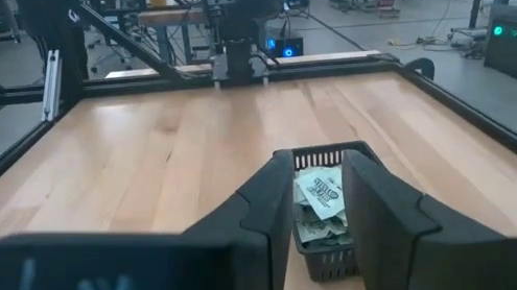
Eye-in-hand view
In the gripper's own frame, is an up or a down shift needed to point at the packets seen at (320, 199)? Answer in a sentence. To aim directly at the packets seen at (320, 199), the end effector must shift, in its own frame, down.
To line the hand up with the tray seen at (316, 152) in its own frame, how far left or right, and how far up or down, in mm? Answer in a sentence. The sideways and vertical offset from the gripper's axis to the tray seen at (316, 152) is 28 millimetres right and 128 millimetres down.
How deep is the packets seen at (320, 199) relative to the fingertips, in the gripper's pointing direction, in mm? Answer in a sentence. The packets seen at (320, 199) lies ahead of the gripper tips, along the gripper axis, by 177 millimetres.
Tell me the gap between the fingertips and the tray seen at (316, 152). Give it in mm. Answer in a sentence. The tray seen at (316, 152) sits 293 millimetres from the gripper's fingertips.
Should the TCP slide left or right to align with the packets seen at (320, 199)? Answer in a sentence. The packets seen at (320, 199) is positioned to the gripper's right.
